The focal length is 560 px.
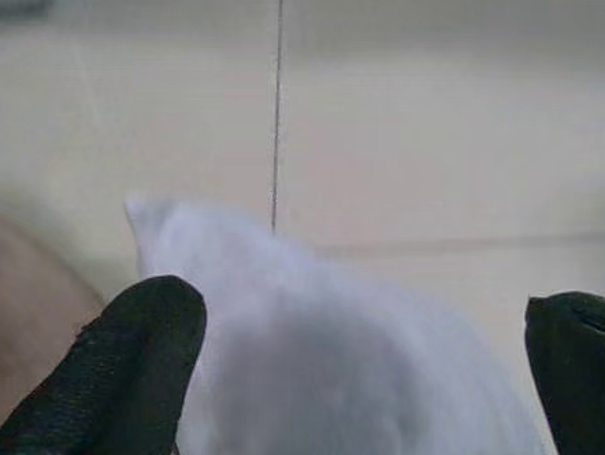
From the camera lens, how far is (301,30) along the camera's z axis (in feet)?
3.101

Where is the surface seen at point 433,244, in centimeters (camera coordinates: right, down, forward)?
(16.1, 2.1, 69.3)

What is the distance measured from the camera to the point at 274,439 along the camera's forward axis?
242 mm

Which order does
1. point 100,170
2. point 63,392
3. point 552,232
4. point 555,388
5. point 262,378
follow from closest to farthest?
point 63,392 < point 555,388 < point 262,378 < point 552,232 < point 100,170

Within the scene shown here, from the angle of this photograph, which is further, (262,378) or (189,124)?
(189,124)

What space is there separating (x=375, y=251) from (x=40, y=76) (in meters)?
0.671

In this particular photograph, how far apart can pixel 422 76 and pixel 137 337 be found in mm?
839

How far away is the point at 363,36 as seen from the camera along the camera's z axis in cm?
91.8

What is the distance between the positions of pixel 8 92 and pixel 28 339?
2.697 ft

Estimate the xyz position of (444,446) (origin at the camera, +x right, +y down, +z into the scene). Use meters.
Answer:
(0.077, 0.119, 0.298)

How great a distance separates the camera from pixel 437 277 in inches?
26.13

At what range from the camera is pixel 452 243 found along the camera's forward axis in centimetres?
68.9

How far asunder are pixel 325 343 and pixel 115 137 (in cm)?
69.7

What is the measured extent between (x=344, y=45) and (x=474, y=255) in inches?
16.67

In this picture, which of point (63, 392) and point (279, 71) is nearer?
point (63, 392)

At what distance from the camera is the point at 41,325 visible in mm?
300

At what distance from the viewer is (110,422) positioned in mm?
63

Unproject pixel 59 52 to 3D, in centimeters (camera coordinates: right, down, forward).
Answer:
(-42.3, -30.3, 101.3)

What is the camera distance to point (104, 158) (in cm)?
86.3

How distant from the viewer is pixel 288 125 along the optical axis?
840 millimetres

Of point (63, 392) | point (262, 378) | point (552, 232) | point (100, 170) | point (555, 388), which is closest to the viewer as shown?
point (63, 392)

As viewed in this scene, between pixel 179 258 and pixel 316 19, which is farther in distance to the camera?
pixel 316 19

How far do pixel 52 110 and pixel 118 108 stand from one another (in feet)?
0.380
